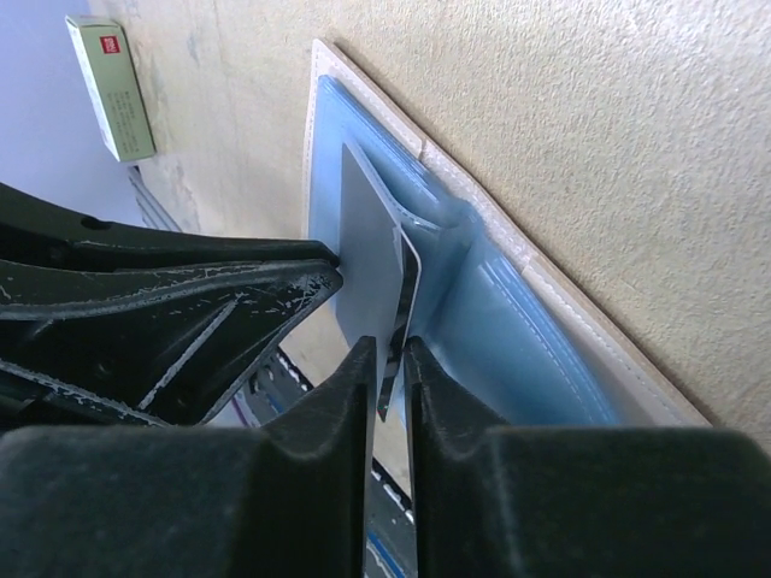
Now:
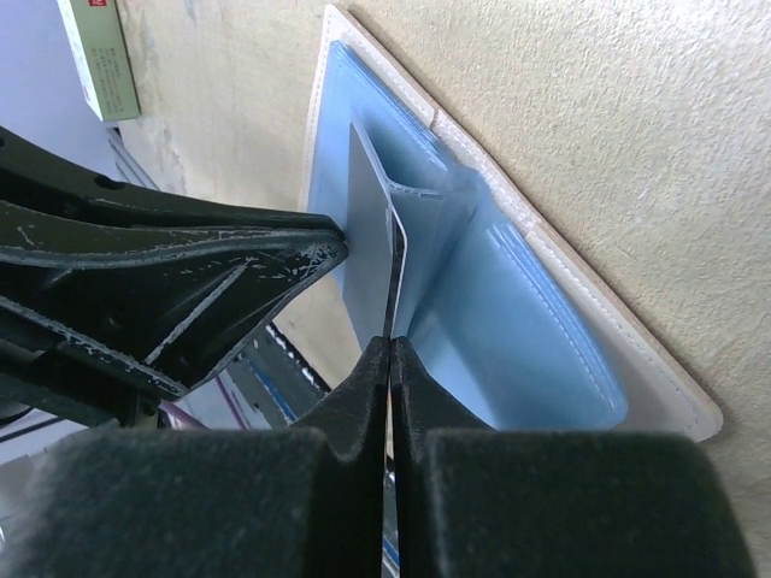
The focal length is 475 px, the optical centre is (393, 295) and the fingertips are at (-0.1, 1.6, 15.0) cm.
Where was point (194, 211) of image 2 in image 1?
[182, 247]
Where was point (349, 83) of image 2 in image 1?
[339, 116]
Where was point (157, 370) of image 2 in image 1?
[152, 414]
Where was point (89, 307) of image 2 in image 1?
[77, 356]
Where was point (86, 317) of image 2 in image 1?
[73, 366]
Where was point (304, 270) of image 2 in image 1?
[297, 302]
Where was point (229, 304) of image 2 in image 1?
[223, 341]
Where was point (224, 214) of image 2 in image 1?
[212, 248]
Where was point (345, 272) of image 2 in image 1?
[339, 303]
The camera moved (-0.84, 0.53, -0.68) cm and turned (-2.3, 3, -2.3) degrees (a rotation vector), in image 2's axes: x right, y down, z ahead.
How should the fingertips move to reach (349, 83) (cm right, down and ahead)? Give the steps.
Match in image 1: (339, 116)
Lens distortion: small
Without the rotation = (339, 116) rotated by (2.3, -3, 2.3) degrees = (320, 90)
Disparity in x = 320 − 349 = -29 px
Pixels from centre = 320 − 393 = -73 px
Depth = (focal length × move right − pixels from centre × move ahead) ÷ disparity = (475 × (-0.84) − (-73) × (-0.68)) ÷ (-29) = (-399 − 49.64) ÷ (-29) = -448.64 ÷ (-29) = 15.5 cm
Right of the camera = (x − centre x) × depth ÷ focal length = (349 − 393) × 15.5 ÷ 475 = -1.4 cm
Down from the camera = (y − centre y) × depth ÷ focal length = (83 − 295) × 15.5 ÷ 475 = -6.9 cm
From the fingertips = (right, down, depth) − fingertips = (-1.4, -6.9, 15.5) − (-0.1, 1.6, 15.0) = (-1.3, -8.5, 0.5) cm
Would the fingertips close on that exact spot? no
